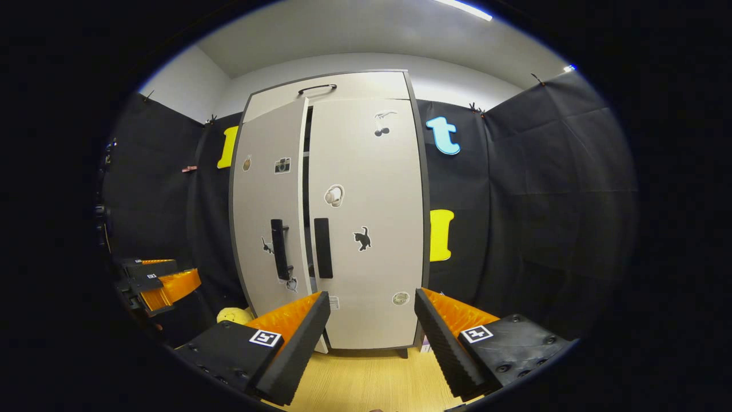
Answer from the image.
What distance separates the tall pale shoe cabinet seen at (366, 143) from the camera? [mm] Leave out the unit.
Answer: 401
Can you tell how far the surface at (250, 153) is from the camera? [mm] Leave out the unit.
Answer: 379
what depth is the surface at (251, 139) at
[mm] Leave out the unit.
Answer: 381
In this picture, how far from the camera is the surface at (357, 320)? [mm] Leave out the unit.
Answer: 404
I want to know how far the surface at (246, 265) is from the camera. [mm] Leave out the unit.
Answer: 396
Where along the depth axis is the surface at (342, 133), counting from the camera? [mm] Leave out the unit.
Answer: 401
